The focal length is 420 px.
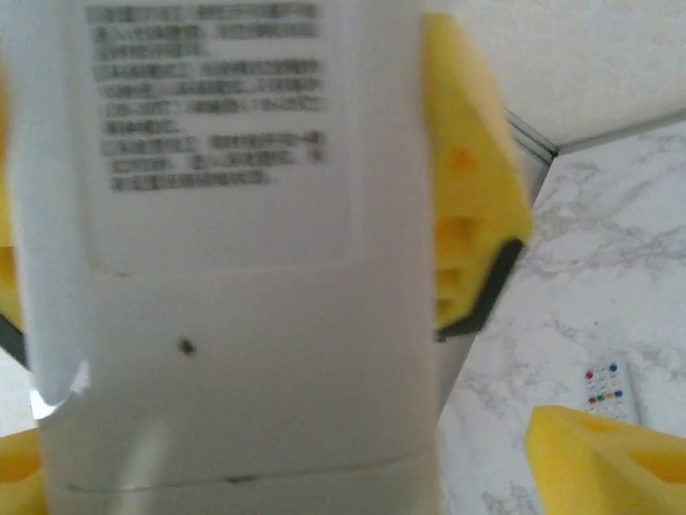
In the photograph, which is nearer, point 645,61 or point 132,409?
point 132,409

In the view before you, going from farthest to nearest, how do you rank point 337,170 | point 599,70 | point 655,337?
point 599,70 > point 655,337 > point 337,170

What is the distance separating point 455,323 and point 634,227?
0.615 m

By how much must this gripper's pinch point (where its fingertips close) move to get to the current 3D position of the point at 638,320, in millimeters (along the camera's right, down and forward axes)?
(358, 36, 414)

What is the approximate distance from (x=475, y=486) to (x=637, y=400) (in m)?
0.259

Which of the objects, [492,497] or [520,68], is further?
[520,68]

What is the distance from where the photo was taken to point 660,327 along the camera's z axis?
0.479 meters

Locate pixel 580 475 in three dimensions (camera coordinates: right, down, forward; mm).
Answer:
(42, 38, 73)

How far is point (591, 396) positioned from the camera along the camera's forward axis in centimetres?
50.1

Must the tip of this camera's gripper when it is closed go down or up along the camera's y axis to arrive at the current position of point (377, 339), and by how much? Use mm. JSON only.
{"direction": "up", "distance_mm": 26}

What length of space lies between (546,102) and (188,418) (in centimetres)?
83.1

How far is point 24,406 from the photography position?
0.457 meters

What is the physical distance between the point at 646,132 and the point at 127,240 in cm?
78.6

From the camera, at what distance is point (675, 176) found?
556 millimetres

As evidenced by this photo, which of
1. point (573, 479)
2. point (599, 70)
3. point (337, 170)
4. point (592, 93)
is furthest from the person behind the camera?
point (592, 93)

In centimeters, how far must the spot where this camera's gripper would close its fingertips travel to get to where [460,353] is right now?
74.4

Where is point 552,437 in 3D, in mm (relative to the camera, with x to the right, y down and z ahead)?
(41, 35, 82)

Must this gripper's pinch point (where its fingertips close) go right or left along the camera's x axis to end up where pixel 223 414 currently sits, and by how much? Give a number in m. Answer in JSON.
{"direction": "left", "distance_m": 0.016}

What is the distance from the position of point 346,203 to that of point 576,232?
724mm

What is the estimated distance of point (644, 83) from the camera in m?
0.592

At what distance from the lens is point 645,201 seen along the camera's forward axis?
579mm

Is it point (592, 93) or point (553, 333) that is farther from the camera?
point (592, 93)

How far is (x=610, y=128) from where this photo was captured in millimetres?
712

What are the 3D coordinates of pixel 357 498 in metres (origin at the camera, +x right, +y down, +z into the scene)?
(0.002, 0.035, 0.061)

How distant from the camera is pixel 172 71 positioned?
53mm

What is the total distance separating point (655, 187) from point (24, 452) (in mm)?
713

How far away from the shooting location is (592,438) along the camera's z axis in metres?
0.072
